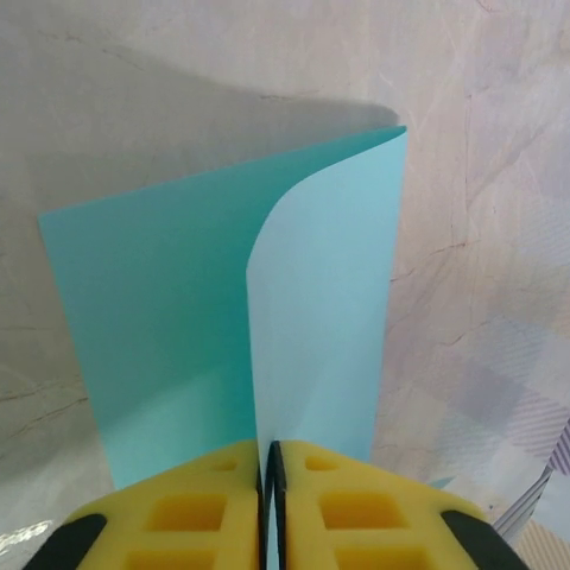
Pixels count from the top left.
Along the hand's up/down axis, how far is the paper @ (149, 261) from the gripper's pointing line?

up: 3.7 centimeters

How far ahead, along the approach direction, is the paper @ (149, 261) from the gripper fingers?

1.5 centimeters

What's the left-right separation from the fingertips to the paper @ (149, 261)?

left: 2.3 centimeters

